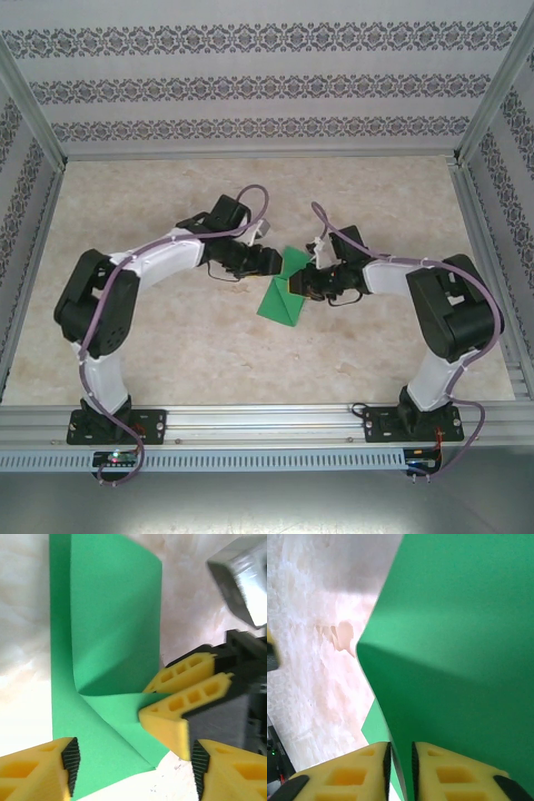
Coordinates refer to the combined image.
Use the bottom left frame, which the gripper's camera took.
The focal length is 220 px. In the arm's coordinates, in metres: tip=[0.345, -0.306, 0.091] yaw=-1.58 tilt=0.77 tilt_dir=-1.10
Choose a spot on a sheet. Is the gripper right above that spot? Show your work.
Sheet: at (105, 634)
Going straight down, the gripper lands at: (63, 708)
Offset right in the image ≈ 0.033 m
Offset up in the image ≈ 0.051 m
Image right, in the arm's axes = (cos(yaw), sin(yaw)) = (cos(-1.58), sin(-1.58)) = (-0.009, -1.000)
Image up, in the arm's axes = (-sin(yaw), cos(yaw)) = (1.000, -0.009)
Move = offset right * image right + offset up * image up = 0.033 * (-0.009, -1.000) + 0.051 * (1.000, -0.009) = (0.051, -0.033) m
New position = tip + move = (0.345, -0.306) + (0.051, -0.033) = (0.396, -0.339) m
Length of the move = sqrt(0.051^2 + (-0.033)^2) = 0.061 m
Lined up (within 0.02 m)? 0.061 >= 0.02, so no
